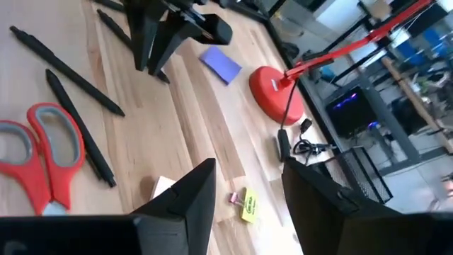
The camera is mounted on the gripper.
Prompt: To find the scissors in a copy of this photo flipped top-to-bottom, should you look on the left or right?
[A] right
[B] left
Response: [B] left

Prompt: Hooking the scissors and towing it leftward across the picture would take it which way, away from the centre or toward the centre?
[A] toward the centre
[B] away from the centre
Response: [B] away from the centre

